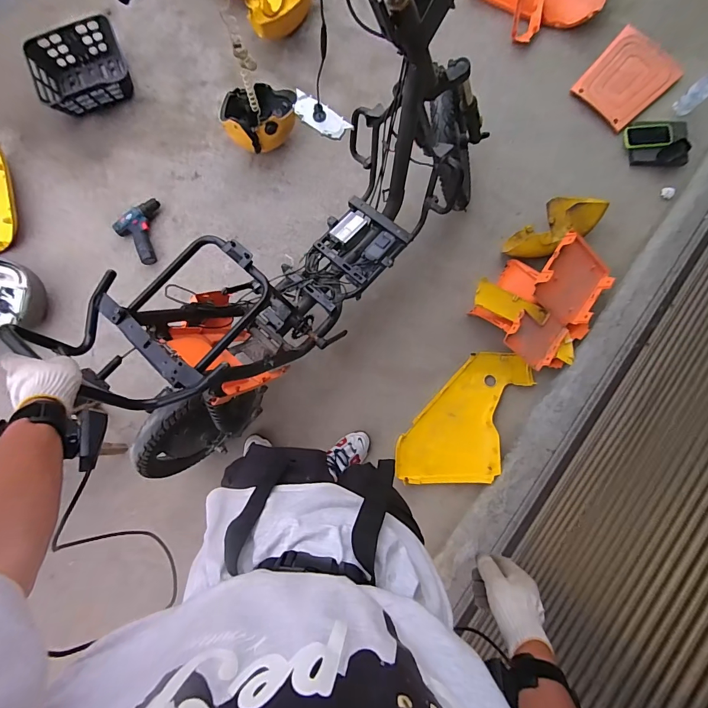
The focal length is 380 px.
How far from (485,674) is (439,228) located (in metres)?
1.27

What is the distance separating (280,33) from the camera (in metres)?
1.36

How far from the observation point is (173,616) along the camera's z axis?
0.31m

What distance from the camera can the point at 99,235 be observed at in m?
1.28

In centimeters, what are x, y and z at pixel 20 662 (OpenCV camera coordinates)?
(-19.4, 18.0, 21.4)

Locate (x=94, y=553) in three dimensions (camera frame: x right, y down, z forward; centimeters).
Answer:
(-84.5, 64.9, 120.1)

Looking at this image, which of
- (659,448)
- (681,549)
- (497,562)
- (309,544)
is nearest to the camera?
(309,544)

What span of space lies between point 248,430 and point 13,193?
3.813 ft

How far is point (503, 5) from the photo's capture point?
134.3 cm

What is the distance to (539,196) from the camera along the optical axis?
1.34 metres

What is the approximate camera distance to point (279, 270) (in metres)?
1.31

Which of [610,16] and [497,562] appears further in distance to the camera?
[610,16]

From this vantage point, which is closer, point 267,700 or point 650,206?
point 267,700

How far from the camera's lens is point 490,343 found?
1319 millimetres

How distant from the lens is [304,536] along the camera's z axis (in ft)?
1.37

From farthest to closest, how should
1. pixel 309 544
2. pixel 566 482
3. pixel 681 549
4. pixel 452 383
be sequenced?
1. pixel 452 383
2. pixel 566 482
3. pixel 681 549
4. pixel 309 544

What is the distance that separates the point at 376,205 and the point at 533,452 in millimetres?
903

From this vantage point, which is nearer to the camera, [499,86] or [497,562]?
[497,562]

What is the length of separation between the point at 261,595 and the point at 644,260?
1.50 meters

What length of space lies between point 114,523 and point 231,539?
3.342 feet

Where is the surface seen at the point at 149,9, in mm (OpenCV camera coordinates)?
(-753, -1269, 1384)

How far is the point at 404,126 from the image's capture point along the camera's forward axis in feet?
2.92

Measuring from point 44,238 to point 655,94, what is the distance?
218.8cm
